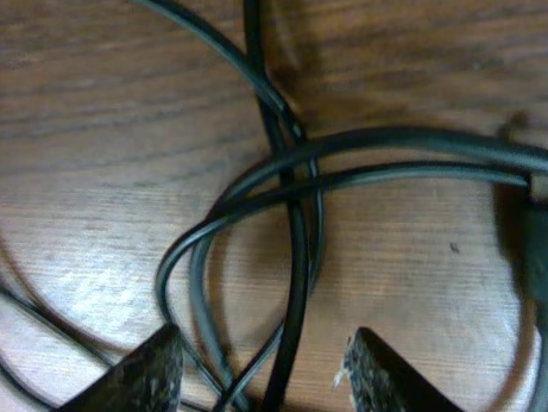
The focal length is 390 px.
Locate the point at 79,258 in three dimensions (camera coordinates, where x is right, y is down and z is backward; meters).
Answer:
(-0.062, 0.017, -0.122)

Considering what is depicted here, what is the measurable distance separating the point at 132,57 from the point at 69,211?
0.167 ft

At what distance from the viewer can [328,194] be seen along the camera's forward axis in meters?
0.097

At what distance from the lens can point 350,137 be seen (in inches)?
3.42

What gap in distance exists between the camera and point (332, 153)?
89mm

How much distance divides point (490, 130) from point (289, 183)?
0.046 m

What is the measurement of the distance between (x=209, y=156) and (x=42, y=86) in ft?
0.158

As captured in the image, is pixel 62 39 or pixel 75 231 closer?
pixel 62 39

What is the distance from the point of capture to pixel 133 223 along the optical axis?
11.2cm

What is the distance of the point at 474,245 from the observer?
95 millimetres

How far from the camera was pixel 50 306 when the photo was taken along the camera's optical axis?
13.3cm

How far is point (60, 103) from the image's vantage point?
0.102 meters

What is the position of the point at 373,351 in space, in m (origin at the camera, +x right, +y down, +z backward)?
(0.021, 0.030, -0.079)

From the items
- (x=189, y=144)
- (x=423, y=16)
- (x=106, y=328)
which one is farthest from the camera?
(x=106, y=328)

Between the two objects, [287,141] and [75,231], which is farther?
[75,231]

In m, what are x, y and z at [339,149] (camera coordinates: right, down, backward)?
(0.015, -0.013, -0.088)

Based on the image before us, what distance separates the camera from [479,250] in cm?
9.5

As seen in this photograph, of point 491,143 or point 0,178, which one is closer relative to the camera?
point 491,143

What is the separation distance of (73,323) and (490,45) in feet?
0.482

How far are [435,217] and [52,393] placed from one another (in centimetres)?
15.8

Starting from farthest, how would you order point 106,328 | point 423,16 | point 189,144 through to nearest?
point 106,328
point 189,144
point 423,16

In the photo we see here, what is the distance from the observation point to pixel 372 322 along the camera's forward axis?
10.9 cm

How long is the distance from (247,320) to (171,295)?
25 millimetres
